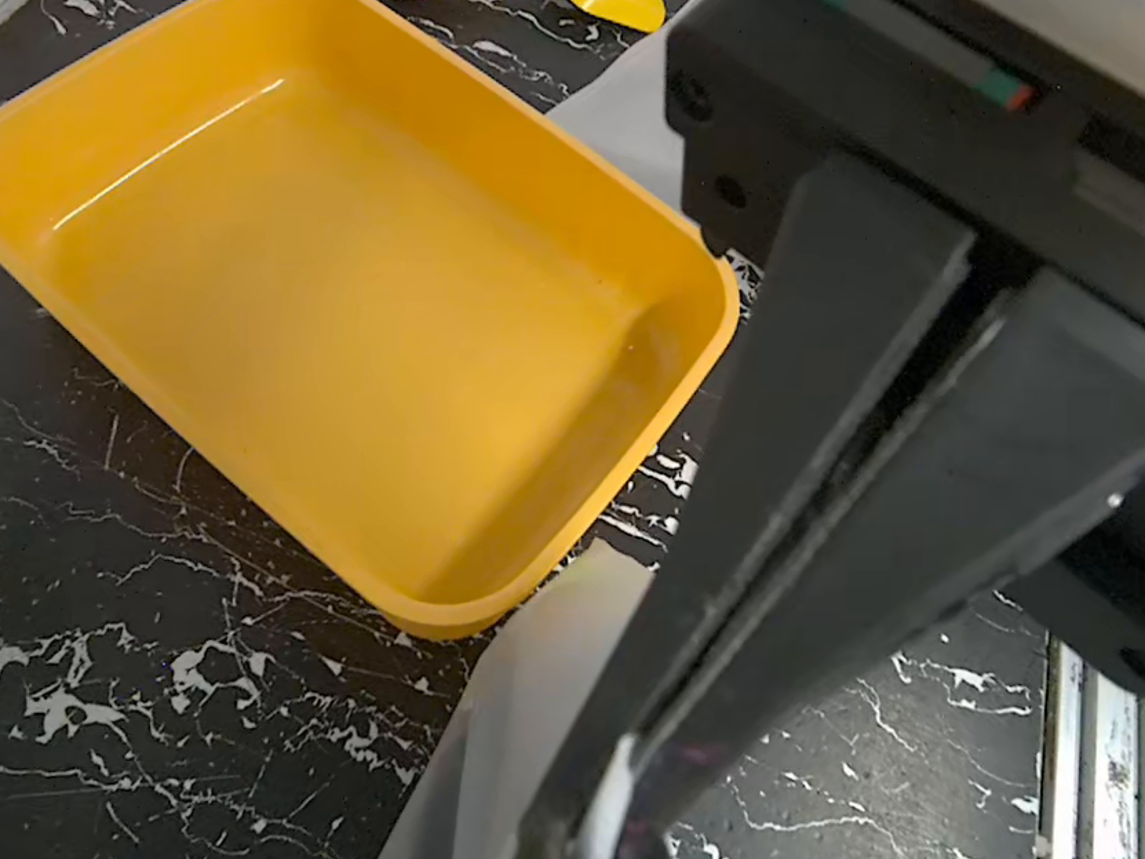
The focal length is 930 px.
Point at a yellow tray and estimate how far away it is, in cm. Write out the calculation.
Pixel: (372, 281)
Edge pixels: (108, 47), (616, 489)
Apparent span = sqrt((616 - 108)^2 + (489 - 47)^2) = 673 px
True span ≈ 34.5 cm
Depth = focal length * true span / apparent span = 930 * 34.5 / 673 = 47.7 cm
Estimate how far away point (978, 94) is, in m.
0.104
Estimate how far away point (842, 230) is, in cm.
10.2
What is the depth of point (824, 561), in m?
0.093
